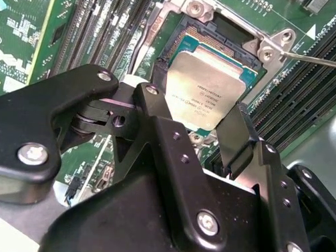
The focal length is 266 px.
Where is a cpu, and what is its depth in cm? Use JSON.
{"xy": [208, 87], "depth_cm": 15.1}
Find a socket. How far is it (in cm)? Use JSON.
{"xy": [216, 42], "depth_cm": 14.4}
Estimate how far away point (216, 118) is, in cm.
15.9
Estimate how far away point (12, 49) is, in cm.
15.4
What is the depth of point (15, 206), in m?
0.060
